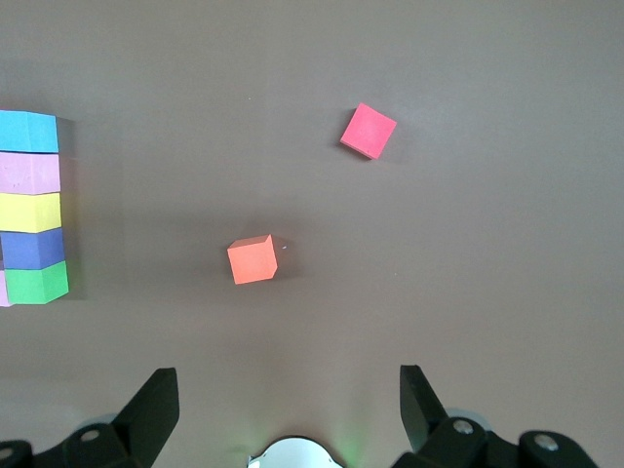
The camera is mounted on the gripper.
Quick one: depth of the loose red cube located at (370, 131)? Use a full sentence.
Along the camera's viewing axis, the loose red cube located at (370, 131) is 54.9 cm out.
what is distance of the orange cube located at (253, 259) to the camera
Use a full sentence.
Looking through the camera, the orange cube located at (253, 259) is about 59.0 cm away.
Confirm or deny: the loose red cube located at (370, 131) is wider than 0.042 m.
Yes.
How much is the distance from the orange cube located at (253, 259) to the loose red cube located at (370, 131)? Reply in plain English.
Straight-line distance, the orange cube located at (253, 259) to the loose red cube located at (370, 131): 26.2 cm.
